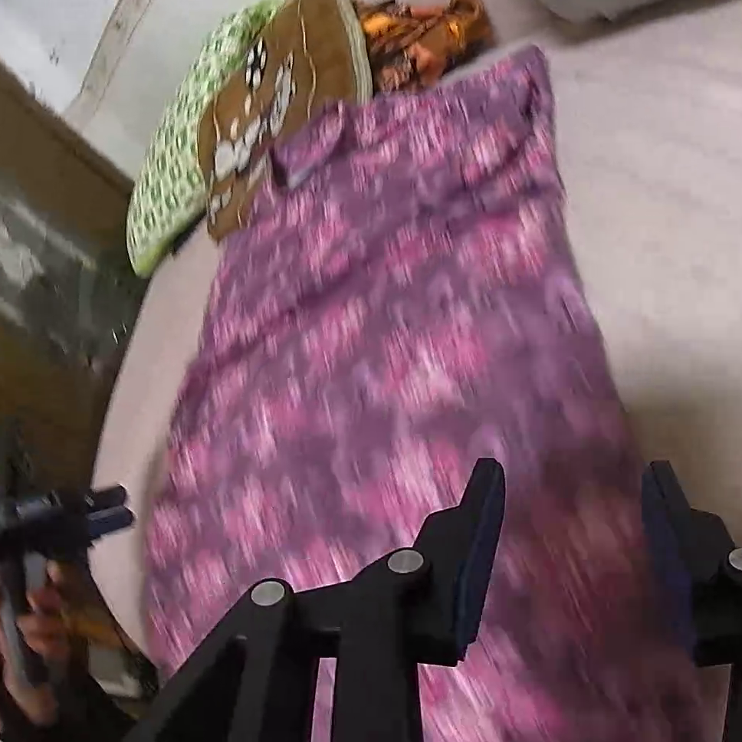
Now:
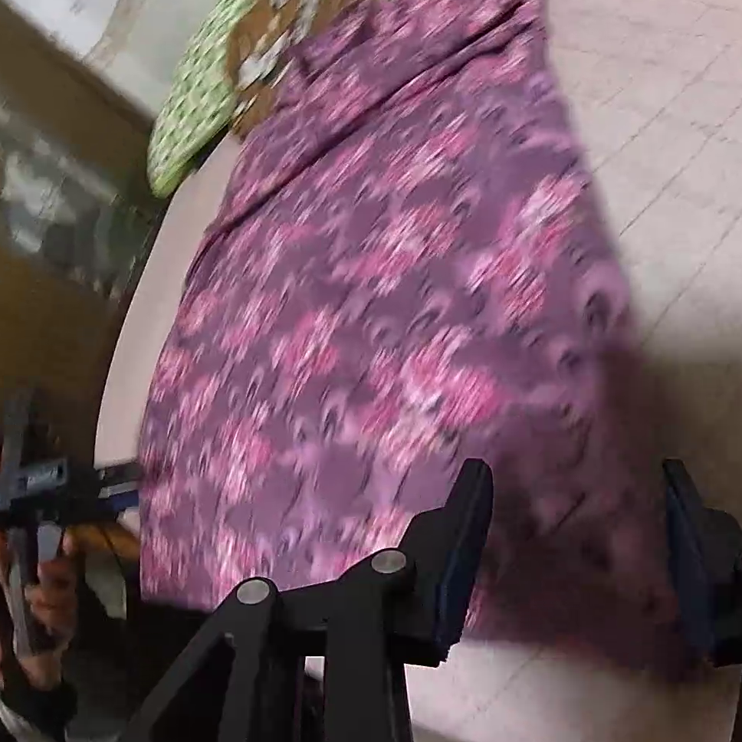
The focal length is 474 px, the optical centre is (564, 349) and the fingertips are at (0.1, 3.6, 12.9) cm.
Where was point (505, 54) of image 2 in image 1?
[511, 221]
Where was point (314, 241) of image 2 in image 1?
[313, 445]
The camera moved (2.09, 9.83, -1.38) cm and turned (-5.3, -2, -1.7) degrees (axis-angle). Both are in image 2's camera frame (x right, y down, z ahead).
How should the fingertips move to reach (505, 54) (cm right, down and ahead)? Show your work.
Same point in image 1: (511, 221)
Lens distortion: too large to triangulate
Estimated depth ≈ 26.2 cm
Right of the camera ≈ -3.8 cm
Down from the camera ≈ -19.2 cm
Offset = (right, down, depth) - fingertips = (-3.8, -19.2, 26.2) - (0.1, 3.6, 12.9) = (-3.9, -22.8, 13.3) cm
Is that point where the fingertips would close? no
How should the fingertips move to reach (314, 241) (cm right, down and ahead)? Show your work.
Same point in image 1: (313, 445)
Lens distortion: too large to triangulate
Estimated depth ≈ 27.6 cm
Right of the camera ≈ -16.5 cm
Down from the camera ≈ -7.1 cm
Offset = (right, down, depth) - fingertips = (-16.5, -7.1, 27.6) - (0.1, 3.6, 12.9) = (-16.6, -10.7, 14.7) cm
Is that point where the fingertips would close? no
